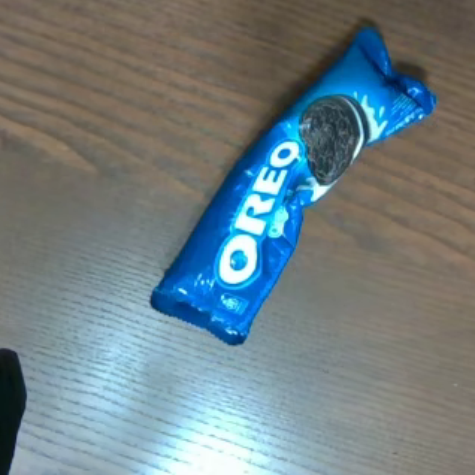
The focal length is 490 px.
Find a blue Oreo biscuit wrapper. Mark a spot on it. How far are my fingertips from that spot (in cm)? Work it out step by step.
Where the fingertips would meet: pixel (247, 379), depth ≈ 9.5 cm
Blue Oreo biscuit wrapper: pixel (365, 100), depth ≈ 26.1 cm
Forward = object depth - fingertip depth = 26.1 - 9.5 = 16.6 cm
Right of the fingertips ≈ 6.2 cm
Down from the fingertips ≈ -9.1 cm
Distance = sqrt(forward^2 + right^2 + down^2) = sqrt(16.6^2 + 6.2^2 + (-9.1)^2) = 19.9 cm
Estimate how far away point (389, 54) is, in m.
0.291
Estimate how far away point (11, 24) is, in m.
0.286
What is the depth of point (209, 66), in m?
0.289
